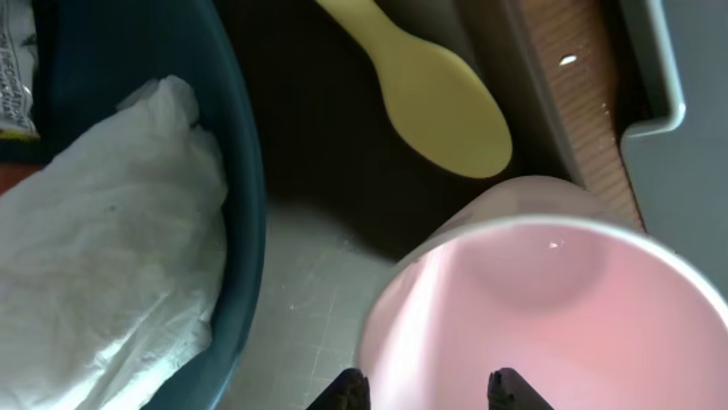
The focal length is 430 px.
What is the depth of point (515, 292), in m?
0.147
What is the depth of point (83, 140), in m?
0.096
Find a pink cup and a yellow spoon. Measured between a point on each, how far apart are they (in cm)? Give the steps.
Pink cup: at (537, 291), depth: about 14.5 cm
Yellow spoon: at (445, 117), depth: about 14.6 cm
Difference in the image plane: about 6.7 cm
Depth difference = 14.6 - 14.5 = 0.1 cm
Total distance = sqrt(difference in the image plane^2 + depth difference^2) = sqrt(6.7^2 + 0.1^2) = 6.7 cm
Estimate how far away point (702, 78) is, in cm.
13.1
